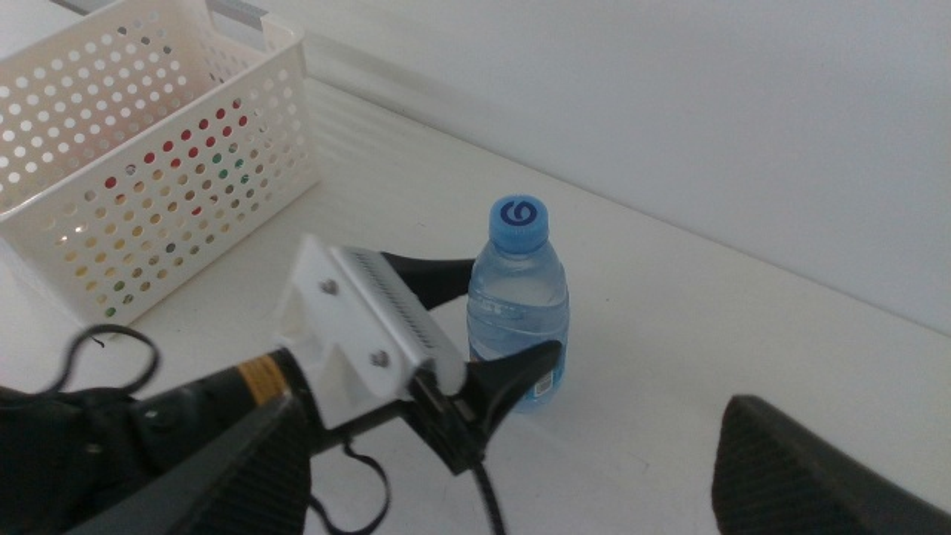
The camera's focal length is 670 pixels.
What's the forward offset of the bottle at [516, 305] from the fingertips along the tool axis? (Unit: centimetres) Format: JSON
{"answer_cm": 24.3}
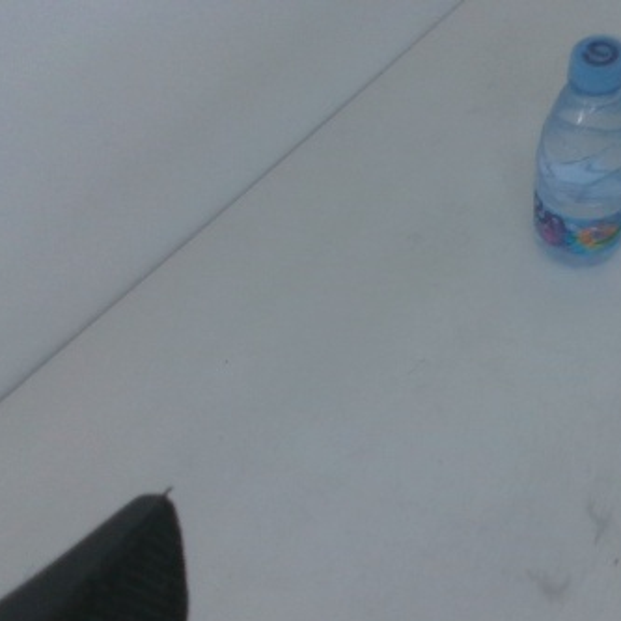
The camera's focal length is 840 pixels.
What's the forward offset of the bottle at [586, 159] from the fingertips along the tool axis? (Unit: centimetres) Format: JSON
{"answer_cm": 38.9}
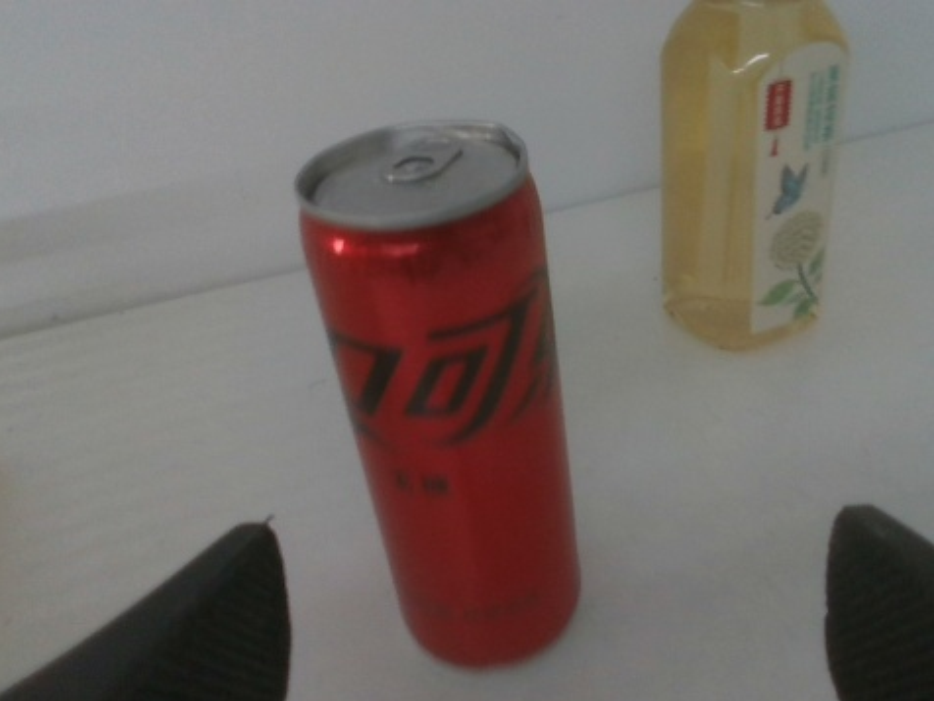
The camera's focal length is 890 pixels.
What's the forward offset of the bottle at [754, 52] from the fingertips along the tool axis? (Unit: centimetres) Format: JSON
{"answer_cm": 22.5}
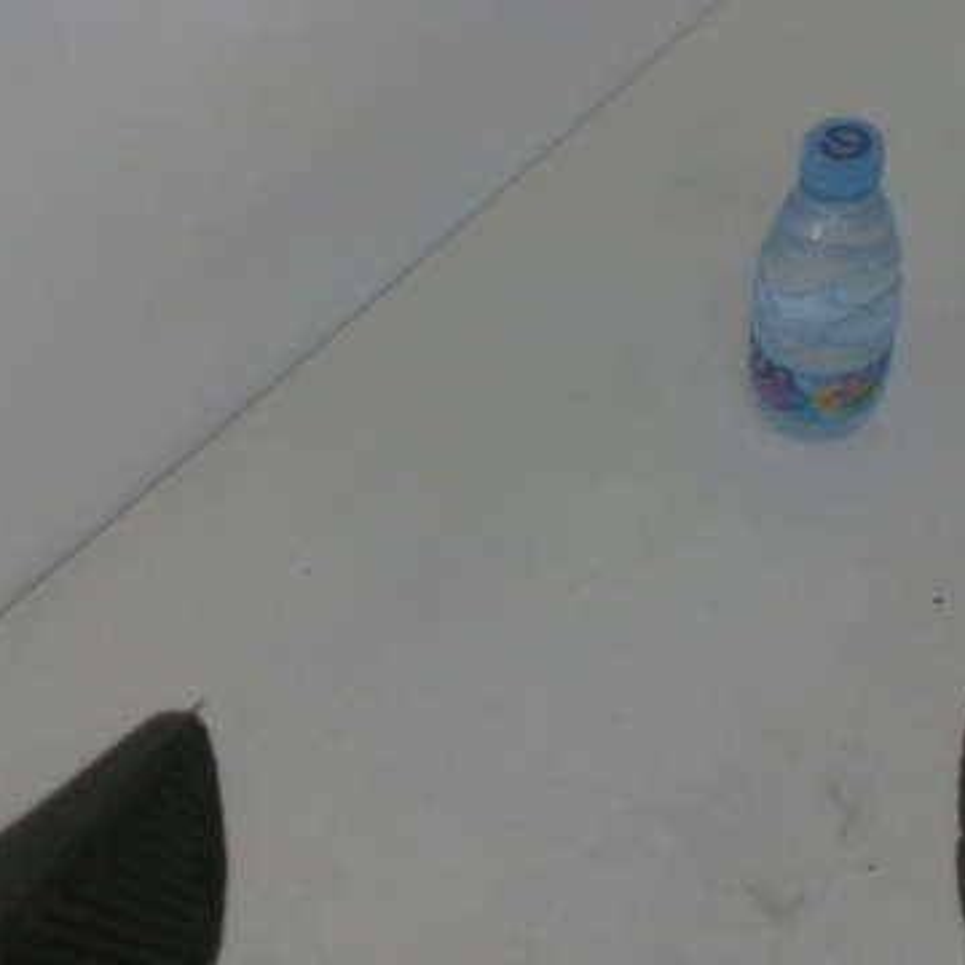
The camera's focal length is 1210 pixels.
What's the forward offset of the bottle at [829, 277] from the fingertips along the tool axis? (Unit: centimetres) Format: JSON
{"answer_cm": 38.1}
